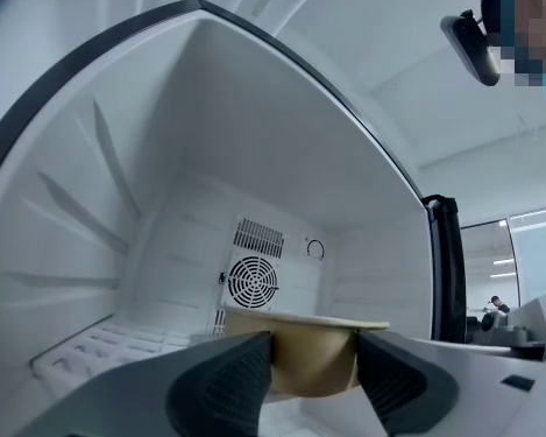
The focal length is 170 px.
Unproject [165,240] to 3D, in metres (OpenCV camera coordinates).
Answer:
(-0.148, 0.026, 0.232)

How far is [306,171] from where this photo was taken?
0.752 feet

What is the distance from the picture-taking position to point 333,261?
0.353m

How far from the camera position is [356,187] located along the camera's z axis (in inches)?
8.92

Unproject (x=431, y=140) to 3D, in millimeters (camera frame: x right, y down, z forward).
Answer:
(2120, -1215, 1798)

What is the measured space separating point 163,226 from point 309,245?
256 millimetres

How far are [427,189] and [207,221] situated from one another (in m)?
3.065

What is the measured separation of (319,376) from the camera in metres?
0.068

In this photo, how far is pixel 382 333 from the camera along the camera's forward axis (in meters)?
0.067

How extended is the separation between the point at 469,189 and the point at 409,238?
2.770 m

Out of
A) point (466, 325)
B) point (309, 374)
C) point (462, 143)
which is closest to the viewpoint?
point (309, 374)

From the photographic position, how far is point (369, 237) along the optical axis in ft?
0.981

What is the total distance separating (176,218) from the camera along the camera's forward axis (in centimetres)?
24.8

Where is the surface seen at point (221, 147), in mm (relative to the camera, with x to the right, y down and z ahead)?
(-66, -90, 223)

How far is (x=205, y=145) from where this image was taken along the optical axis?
0.224m

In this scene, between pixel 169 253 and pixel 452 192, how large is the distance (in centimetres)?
306.9

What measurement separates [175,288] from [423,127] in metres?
2.890

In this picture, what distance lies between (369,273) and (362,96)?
209.2 centimetres

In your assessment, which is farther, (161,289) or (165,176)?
(165,176)

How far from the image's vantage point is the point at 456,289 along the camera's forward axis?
0.496ft

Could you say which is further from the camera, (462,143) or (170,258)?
(462,143)

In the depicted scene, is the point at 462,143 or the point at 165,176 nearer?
the point at 165,176

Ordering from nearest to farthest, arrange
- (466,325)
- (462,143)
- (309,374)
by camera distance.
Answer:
(309,374), (466,325), (462,143)
